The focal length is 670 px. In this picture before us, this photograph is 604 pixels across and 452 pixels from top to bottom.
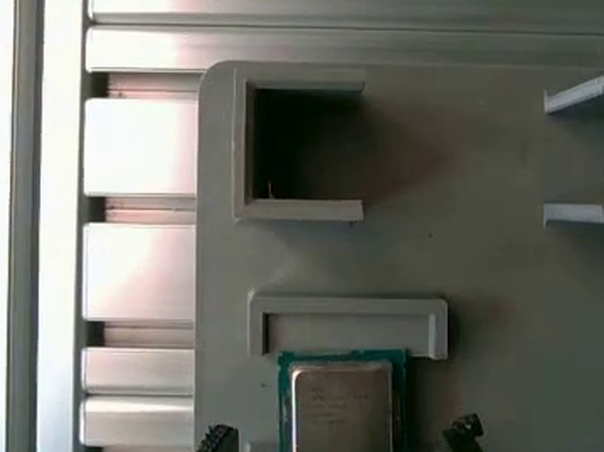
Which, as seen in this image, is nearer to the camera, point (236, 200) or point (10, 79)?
point (236, 200)

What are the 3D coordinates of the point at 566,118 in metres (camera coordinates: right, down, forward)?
(0.082, -0.034, 0.205)

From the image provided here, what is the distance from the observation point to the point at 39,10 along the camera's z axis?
0.690 feet

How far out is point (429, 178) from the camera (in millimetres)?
206

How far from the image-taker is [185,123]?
0.211m

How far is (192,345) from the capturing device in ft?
0.709

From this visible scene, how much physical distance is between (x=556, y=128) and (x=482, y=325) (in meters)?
0.065

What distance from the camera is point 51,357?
8.47 inches

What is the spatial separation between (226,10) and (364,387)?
0.407 feet

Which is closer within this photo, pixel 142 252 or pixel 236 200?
pixel 236 200

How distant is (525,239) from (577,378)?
0.047 meters

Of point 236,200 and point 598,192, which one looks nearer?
point 236,200

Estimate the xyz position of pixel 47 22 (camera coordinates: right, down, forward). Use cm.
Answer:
(-8.2, -6.6, 21.0)

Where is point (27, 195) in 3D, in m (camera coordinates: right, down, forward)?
(-0.088, -0.010, 0.214)

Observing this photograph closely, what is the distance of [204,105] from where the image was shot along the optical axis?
20.5 cm

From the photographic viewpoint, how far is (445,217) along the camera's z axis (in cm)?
20.7

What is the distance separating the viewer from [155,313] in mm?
215

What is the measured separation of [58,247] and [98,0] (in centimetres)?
8.0

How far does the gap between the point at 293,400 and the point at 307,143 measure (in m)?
0.077

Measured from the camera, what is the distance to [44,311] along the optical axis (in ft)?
0.703

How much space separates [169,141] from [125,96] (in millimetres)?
22
